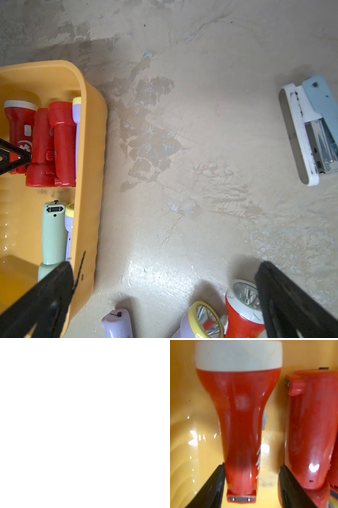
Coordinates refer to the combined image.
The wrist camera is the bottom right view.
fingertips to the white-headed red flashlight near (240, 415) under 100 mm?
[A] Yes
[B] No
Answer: [A] Yes
